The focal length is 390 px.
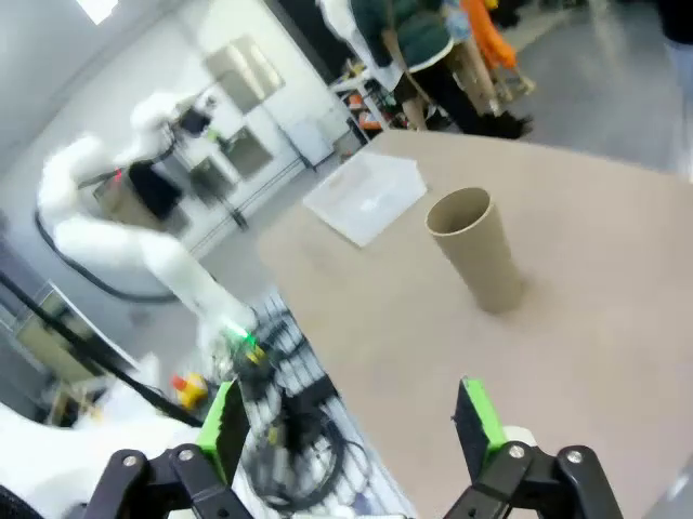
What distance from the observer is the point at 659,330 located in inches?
13.48

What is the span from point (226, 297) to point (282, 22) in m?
3.765

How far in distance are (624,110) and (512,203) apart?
6.836 feet

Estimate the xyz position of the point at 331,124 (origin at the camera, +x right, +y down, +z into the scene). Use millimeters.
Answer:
(-195, -1666, 4159)

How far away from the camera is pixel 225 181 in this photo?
3.980 metres

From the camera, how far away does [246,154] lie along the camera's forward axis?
3951mm

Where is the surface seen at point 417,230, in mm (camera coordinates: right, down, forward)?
(131, -83, 743)

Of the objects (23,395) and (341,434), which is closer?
(341,434)

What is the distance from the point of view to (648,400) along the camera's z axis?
306 millimetres

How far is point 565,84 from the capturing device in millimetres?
2426

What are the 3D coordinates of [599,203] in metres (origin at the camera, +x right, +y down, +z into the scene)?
(0.386, -0.109, 0.514)

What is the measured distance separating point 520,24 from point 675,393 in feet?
17.490

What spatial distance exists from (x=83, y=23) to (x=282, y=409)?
336.5 cm

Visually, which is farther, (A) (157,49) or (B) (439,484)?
(A) (157,49)

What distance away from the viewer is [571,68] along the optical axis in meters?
2.550

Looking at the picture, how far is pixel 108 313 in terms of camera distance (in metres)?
3.696

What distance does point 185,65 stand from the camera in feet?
11.170

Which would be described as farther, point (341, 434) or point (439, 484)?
point (341, 434)

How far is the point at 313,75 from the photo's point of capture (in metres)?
3.896

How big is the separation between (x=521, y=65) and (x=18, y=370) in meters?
5.162

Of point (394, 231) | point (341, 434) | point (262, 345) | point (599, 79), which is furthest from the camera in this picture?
point (599, 79)

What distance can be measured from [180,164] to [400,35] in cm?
284.3

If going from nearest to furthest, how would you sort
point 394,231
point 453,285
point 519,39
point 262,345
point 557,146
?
point 453,285, point 394,231, point 262,345, point 557,146, point 519,39
